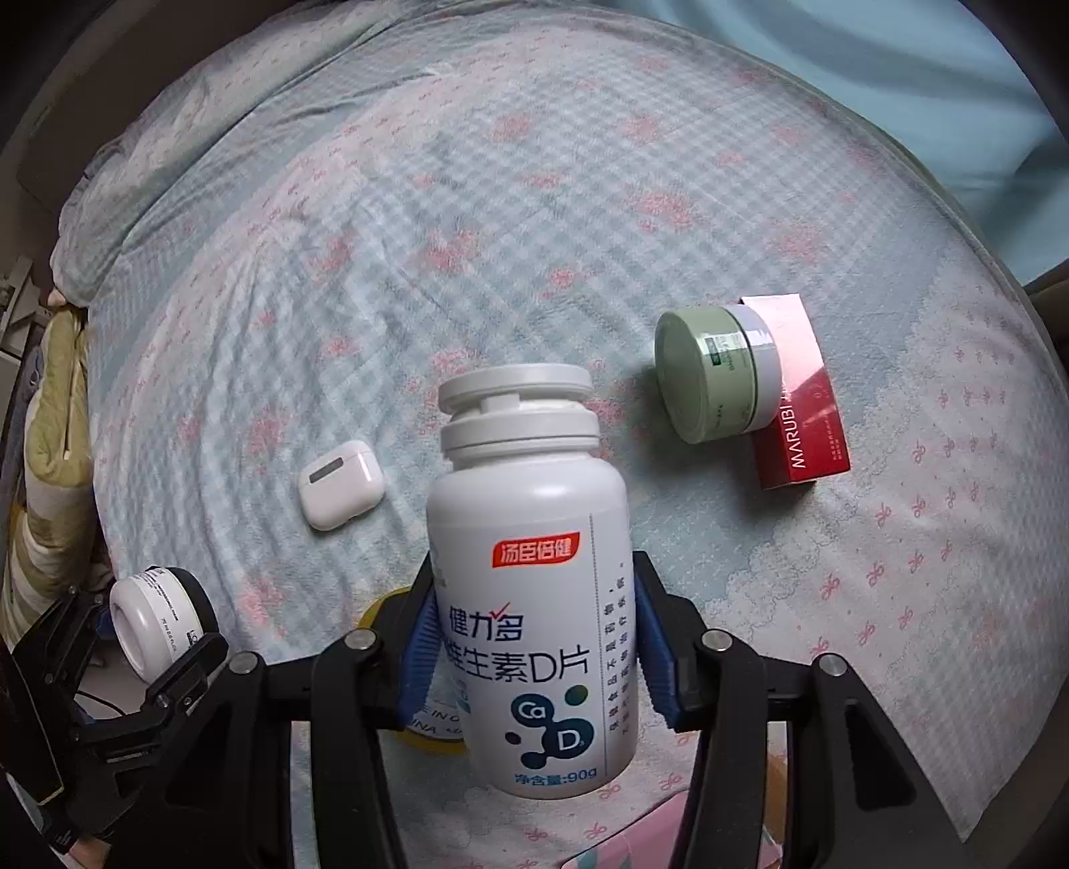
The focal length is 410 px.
toward the green-lidded jar seen at (718,360), the camera-relative depth direction for the white supplement bottle seen at (528,532): farther
The vertical direction in the picture that takes the green-lidded jar seen at (718,360) to the white supplement bottle seen at (528,532) is down.
If the robot picked up the white supplement bottle seen at (528,532), it would carry it to the green-lidded jar seen at (718,360) by moving it to the right in the frame.
Relative to the white supplement bottle seen at (528,532), the red carton seen at (803,444) in camera depth is farther.
The direction the red carton seen at (803,444) must move sideways to be horizontally centred in the image is left.
